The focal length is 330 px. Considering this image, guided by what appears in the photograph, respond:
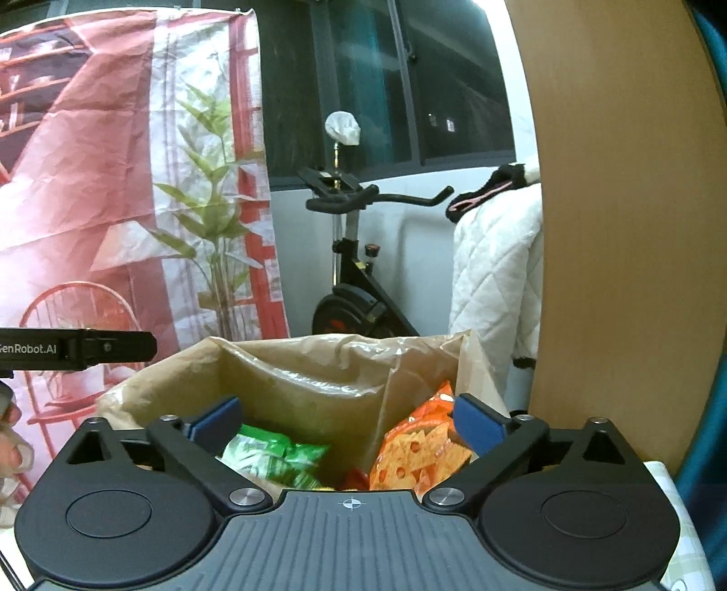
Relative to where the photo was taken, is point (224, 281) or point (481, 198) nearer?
point (481, 198)

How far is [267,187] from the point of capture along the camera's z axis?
3.506 ft

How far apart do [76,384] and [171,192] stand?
2.108 feet

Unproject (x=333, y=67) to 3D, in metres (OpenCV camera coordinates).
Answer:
(-0.074, -1.456, 1.579)

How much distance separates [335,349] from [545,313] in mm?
337

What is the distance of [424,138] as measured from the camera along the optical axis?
4.425 ft

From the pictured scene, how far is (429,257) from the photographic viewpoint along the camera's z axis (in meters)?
1.340

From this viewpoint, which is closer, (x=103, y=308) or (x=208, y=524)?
(x=208, y=524)

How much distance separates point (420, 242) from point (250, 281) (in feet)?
2.307

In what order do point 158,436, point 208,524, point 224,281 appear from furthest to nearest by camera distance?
point 224,281 > point 158,436 > point 208,524

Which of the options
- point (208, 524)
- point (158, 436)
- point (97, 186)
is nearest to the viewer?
point (208, 524)

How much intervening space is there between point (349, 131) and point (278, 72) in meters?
0.554

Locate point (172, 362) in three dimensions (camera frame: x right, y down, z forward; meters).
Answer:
(-0.182, 0.046, 0.322)

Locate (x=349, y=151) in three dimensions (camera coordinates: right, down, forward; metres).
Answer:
(0.014, -0.886, 1.651)

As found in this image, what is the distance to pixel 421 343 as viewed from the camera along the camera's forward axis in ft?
1.064

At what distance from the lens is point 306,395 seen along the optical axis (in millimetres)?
367

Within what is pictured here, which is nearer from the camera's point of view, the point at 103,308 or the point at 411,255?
the point at 103,308

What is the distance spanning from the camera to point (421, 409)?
28.8 centimetres

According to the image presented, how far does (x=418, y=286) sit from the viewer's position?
1.419m

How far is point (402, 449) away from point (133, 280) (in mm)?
919

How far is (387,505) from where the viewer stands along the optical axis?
56 millimetres

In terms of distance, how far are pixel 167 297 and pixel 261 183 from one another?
1.570 ft

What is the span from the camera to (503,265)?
2.009 feet
